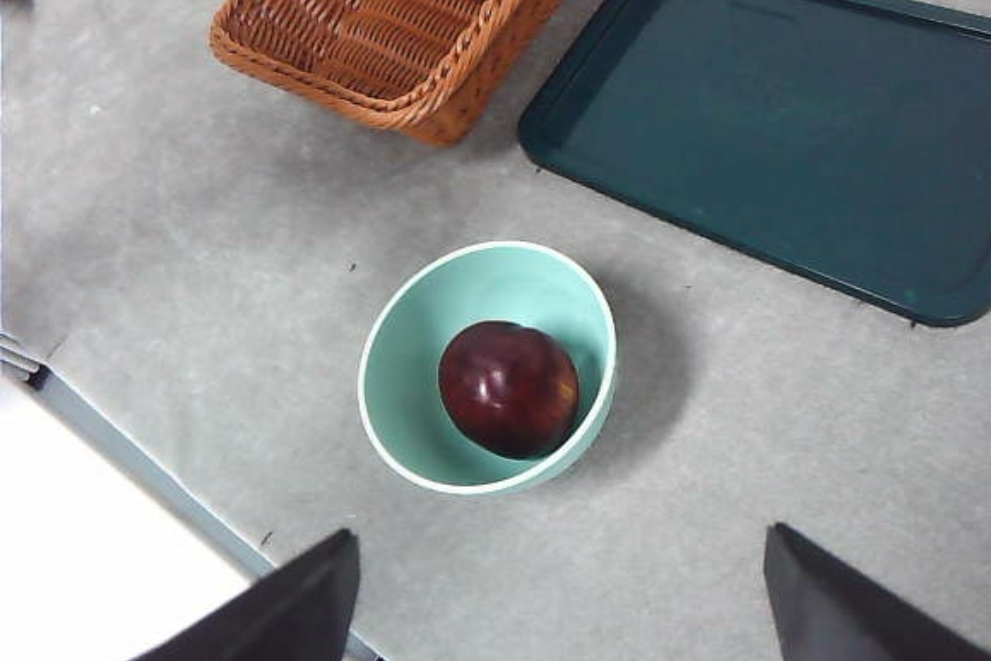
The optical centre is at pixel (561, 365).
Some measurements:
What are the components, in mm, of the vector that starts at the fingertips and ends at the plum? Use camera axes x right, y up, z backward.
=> (-23, 20, -204)
